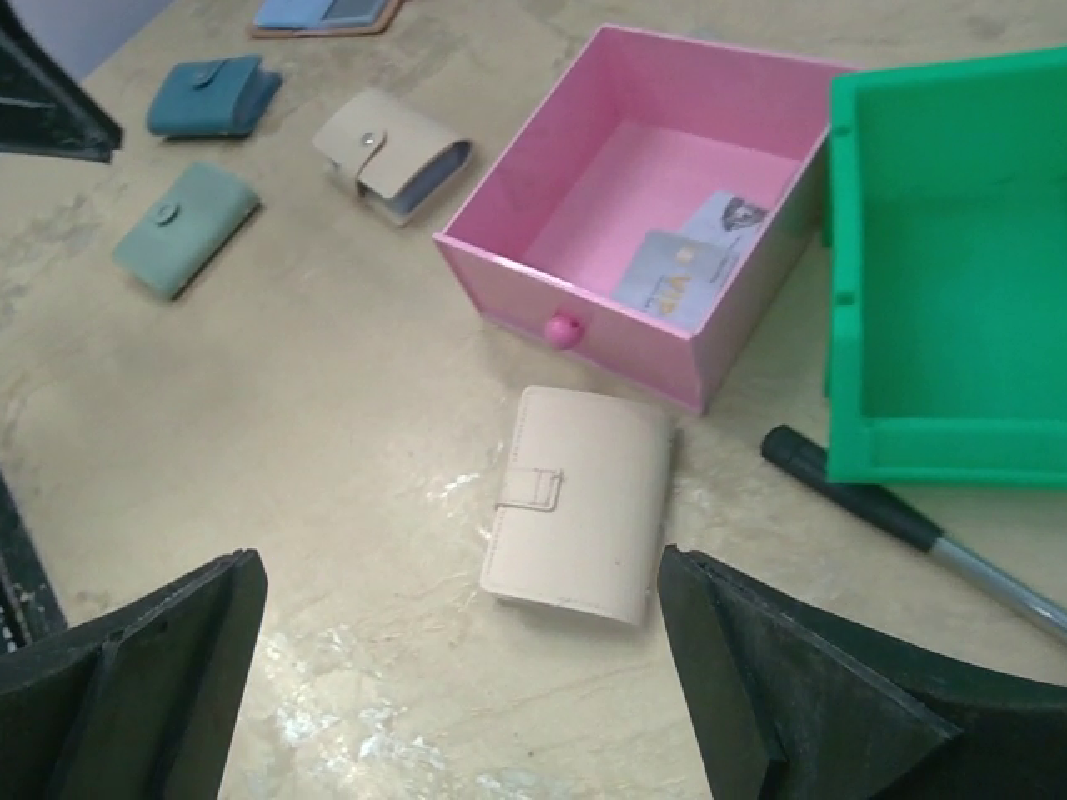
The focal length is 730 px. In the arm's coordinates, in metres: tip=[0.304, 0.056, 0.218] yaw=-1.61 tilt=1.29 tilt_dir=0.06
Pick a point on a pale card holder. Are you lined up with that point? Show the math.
Pale card holder: at (579, 524)
Going straight down, the gripper lands at: (620, 722)
Offset right in the image ≈ -0.004 m
Offset up in the image ≈ 0.081 m
Image right, in the arm's axes = (cos(yaw), sin(yaw)) = (cos(-1.61), sin(-1.61)) = (-0.039, -0.999)
Image up, in the arm's axes = (-sin(yaw), cos(yaw)) = (0.999, -0.039)
Move = offset right × image right + offset up × image up = -0.004 × (-0.039, -0.999) + 0.081 × (0.999, -0.039) = (0.081, 0.001) m
Goal = tip + move = (0.304, 0.056) + (0.081, 0.001) = (0.385, 0.057) m
Distance to move = √(0.081² + 0.001²) = 0.081 m
Lined up (within 0.02 m)? 0.081 ≥ 0.02, so no
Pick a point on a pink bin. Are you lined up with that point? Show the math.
Pink bin: at (677, 120)
Going straight down, the gripper lands at: (620, 722)
Offset right in the image ≈ 0.079 m
Offset up in the image ≈ 0.333 m
Image right, in the arm's axes = (cos(yaw), sin(yaw)) = (cos(-1.61), sin(-1.61)) = (-0.039, -0.999)
Image up, in the arm's axes = (-sin(yaw), cos(yaw)) = (0.999, -0.039)
Move = offset right × image right + offset up × image up = 0.079 × (-0.039, -0.999) + 0.333 × (0.999, -0.039) = (0.330, -0.092) m
Goal = tip + move = (0.304, 0.056) + (0.330, -0.092) = (0.634, -0.036) m
Distance to move = √(0.330² + (-0.092)²) = 0.343 m
Lined up (within 0.02 m)? 0.343 ≥ 0.02, so no
